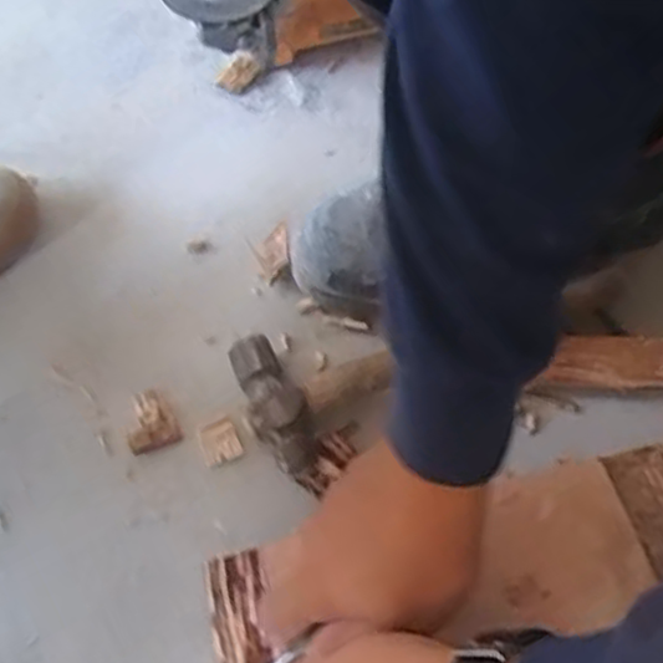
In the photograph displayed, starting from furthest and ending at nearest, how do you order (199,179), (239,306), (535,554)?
(199,179) → (239,306) → (535,554)

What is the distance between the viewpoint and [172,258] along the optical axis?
0.605 m

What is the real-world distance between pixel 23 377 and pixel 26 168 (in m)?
0.190

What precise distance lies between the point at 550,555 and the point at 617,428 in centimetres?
9.6

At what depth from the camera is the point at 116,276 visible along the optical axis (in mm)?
595

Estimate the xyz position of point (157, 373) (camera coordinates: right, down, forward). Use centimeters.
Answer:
(-12.0, 2.7, 55.8)

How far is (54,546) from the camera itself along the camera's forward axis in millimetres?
509

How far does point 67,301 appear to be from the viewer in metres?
0.581

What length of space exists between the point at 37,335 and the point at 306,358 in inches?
7.47

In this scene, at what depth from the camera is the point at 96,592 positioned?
1.656 ft

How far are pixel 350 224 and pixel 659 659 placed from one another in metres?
0.340

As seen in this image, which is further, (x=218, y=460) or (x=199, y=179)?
(x=199, y=179)

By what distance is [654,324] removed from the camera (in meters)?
0.586

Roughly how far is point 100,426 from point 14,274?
141mm

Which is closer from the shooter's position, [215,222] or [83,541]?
[83,541]

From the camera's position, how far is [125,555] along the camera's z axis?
513 millimetres

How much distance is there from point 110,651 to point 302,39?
49.0 cm

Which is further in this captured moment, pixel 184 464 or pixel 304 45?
pixel 304 45

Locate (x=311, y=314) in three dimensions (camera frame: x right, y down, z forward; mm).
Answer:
(-15, -15, 581)

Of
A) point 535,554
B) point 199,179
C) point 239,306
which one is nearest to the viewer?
point 535,554

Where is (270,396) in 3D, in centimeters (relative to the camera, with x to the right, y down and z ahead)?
(-4.0, 3.9, 52.6)

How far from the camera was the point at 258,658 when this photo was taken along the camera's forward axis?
1.552 ft

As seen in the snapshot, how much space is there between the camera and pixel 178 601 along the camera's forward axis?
19.96 inches
